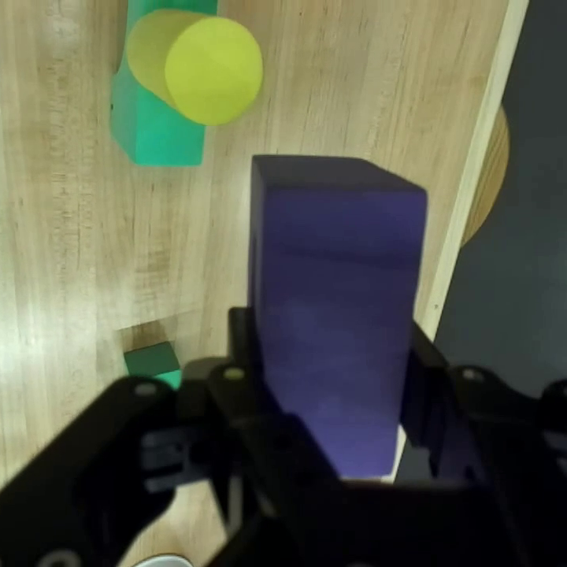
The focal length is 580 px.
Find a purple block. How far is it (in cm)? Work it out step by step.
Position in the image: (337, 211)
Edge pixels: (255, 313), (412, 320)
Span in pixels = √((412 − 255)² + (320 − 313)²) = 157 px
Actual span ≈ 3.9 cm
Depth = focal length × actual span / span in pixels = 580 × 3.9 / 157 = 14.4 cm
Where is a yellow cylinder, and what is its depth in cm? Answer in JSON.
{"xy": [194, 56], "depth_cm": 20.8}
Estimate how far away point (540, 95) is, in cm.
169.0
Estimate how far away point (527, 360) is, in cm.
222.2
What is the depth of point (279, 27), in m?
0.371
